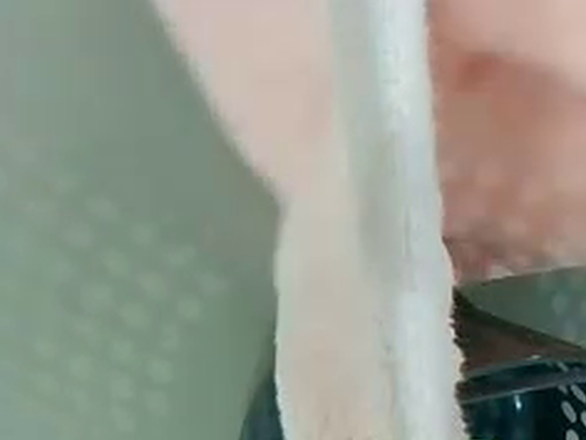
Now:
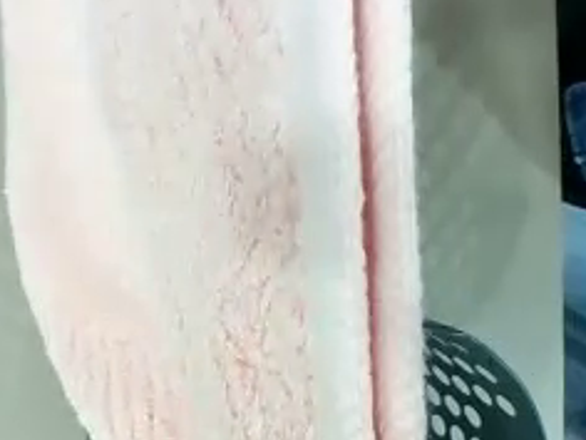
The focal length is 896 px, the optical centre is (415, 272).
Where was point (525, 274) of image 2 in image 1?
out of view
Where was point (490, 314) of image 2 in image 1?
out of view
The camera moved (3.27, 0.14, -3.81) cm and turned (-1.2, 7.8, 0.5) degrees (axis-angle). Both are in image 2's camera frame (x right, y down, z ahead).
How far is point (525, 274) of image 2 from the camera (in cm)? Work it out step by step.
Match in image 1: out of view, so can't triangulate
Estimated depth ~ 65.2 cm
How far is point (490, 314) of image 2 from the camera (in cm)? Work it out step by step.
Match in image 1: out of view, so can't triangulate
Estimated depth ~ 64.8 cm
